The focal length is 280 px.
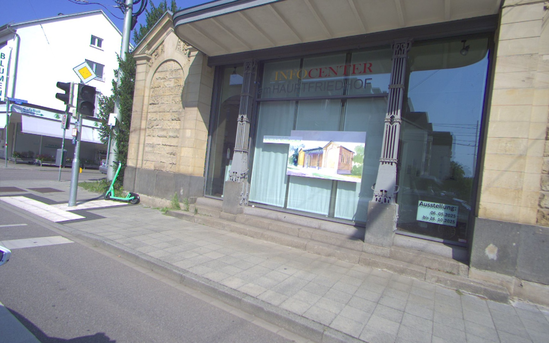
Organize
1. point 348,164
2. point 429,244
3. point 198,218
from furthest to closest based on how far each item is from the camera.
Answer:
1. point 198,218
2. point 348,164
3. point 429,244

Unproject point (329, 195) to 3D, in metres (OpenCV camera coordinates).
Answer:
(1.20, 0.35, 6.29)

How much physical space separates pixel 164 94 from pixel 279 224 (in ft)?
17.0

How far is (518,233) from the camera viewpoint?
401cm

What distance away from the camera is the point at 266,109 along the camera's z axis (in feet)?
23.8

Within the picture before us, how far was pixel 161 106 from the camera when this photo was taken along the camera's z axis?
8248mm

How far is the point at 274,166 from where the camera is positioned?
23.1 ft

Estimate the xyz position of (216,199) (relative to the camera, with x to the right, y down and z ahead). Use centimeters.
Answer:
(-161, 52, 762)

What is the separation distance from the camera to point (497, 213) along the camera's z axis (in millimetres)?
4172

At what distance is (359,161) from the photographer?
577 cm

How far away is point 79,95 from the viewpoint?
83.1ft

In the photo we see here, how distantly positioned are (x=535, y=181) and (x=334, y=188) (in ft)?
10.6

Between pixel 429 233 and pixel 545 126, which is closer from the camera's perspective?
pixel 545 126

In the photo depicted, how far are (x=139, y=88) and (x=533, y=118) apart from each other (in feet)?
30.5

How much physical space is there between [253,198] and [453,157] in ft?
20.4

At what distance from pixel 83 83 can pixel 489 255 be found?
367 inches

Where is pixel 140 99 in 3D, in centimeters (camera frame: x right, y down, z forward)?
(-414, -234, 863)

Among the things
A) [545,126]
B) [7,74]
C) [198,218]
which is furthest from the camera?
[7,74]

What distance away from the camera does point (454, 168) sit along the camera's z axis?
853cm

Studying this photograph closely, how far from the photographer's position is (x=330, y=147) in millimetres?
6084

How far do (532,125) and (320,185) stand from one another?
3.69m

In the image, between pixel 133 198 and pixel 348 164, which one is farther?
pixel 133 198

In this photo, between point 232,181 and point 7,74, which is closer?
point 232,181
